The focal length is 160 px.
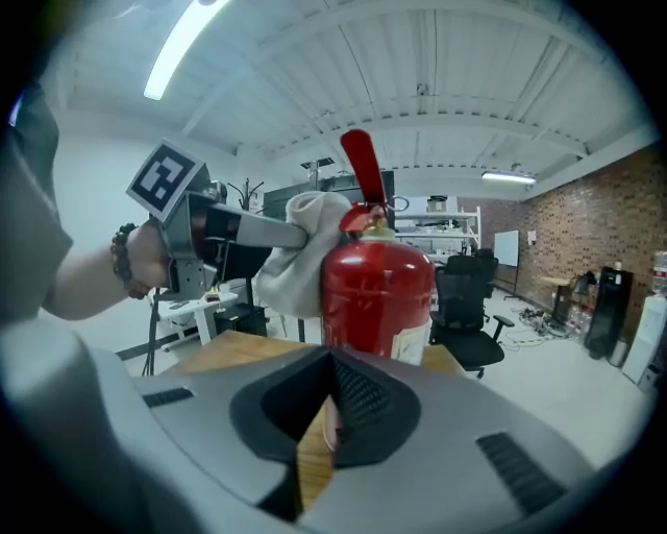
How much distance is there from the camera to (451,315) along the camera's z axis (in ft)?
3.824

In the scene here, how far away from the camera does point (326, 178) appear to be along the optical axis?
1.159 meters

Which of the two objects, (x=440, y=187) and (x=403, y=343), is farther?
(x=440, y=187)

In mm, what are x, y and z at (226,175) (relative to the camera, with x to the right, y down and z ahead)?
(-1658, -1399, 1989)

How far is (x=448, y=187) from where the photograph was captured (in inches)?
114.43

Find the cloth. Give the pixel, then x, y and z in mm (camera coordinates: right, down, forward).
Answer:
[294, 266], at (-44, 2, 176)

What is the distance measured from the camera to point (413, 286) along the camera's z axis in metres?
0.123

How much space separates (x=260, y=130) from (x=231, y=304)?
2.510m

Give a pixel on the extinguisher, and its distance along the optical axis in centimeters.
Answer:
(377, 297), 12.3 centimeters

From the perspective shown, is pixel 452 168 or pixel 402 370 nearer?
pixel 402 370

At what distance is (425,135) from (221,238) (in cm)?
305.3

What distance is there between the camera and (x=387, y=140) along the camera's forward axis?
2.121 m

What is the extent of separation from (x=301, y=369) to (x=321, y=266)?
0.365 feet

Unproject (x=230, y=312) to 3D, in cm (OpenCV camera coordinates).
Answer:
(-109.1, 50.7, 147.6)

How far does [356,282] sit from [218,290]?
1.468 meters

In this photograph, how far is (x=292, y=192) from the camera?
126.6 centimetres

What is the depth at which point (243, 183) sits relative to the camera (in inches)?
85.87

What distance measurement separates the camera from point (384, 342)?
123mm

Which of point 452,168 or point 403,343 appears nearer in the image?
point 403,343
